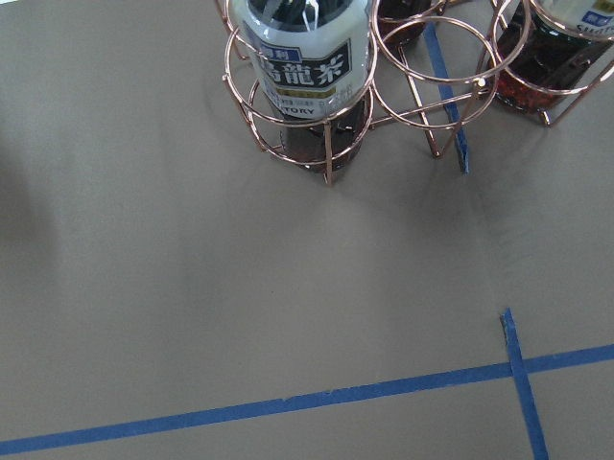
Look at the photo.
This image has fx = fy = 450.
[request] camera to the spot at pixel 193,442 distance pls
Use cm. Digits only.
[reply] 32.2
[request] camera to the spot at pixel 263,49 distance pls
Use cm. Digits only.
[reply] 19.6
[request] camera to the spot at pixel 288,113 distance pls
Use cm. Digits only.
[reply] 25.0
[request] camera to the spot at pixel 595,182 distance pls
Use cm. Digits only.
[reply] 33.2
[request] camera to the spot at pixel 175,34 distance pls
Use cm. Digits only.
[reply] 39.8
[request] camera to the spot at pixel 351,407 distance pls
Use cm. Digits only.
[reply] 31.6
